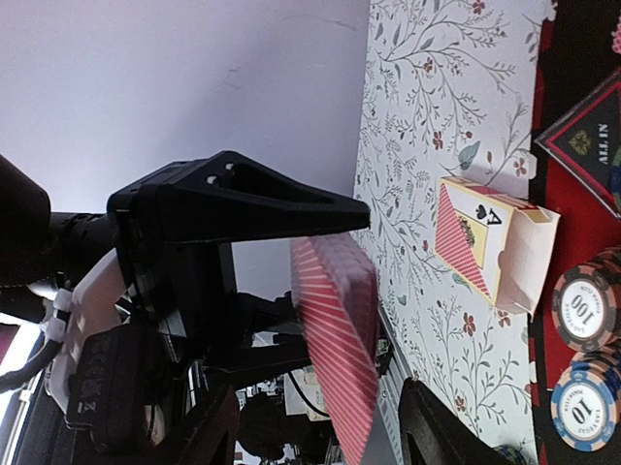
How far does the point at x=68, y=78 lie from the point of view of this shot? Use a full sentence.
The image puts the point at x=68, y=78 at a depth of 0.419 metres.
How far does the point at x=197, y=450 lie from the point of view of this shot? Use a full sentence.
The image puts the point at x=197, y=450 at a depth of 0.063 metres.
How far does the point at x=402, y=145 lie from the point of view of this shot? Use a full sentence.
The image puts the point at x=402, y=145 at a depth of 0.356 metres.
